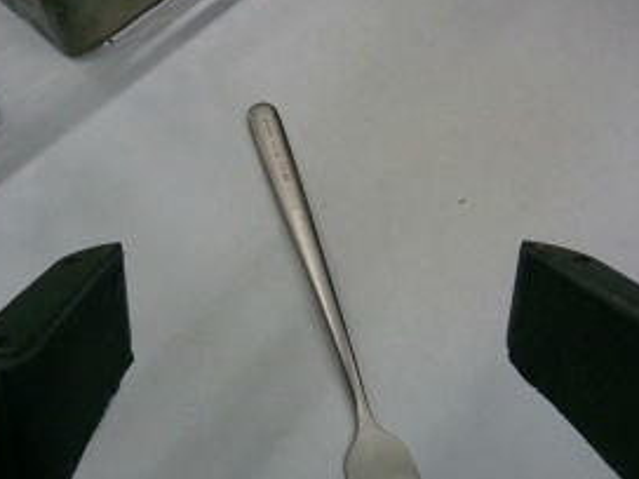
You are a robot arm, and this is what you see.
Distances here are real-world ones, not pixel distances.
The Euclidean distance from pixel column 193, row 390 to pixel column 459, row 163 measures 13.8 centimeters.
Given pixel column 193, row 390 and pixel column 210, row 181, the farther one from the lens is pixel column 210, row 181.
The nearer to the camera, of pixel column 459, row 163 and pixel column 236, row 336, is pixel column 236, row 336.
